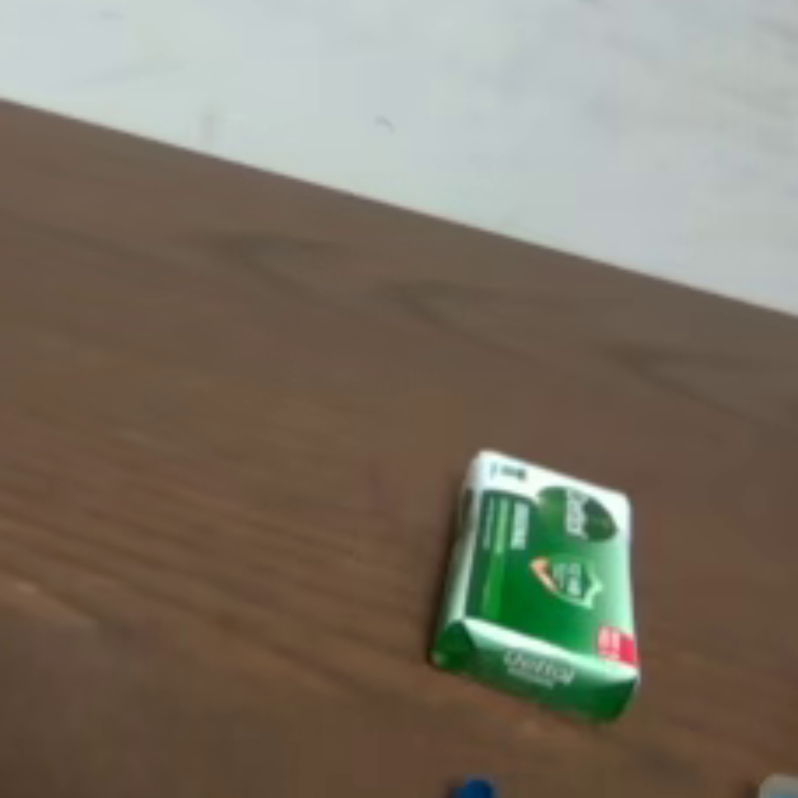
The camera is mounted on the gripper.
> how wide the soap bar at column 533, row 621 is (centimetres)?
About 5.6 cm.
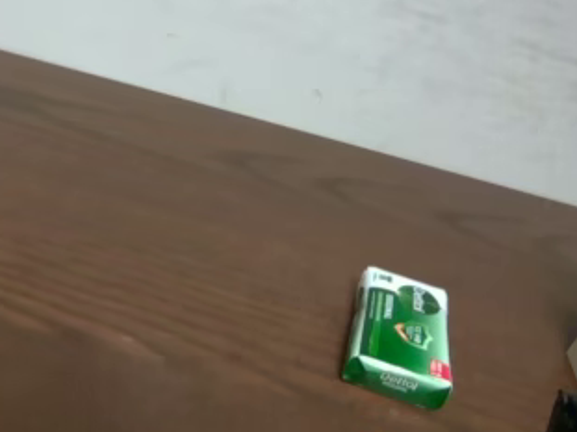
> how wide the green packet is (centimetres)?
About 5.6 cm.
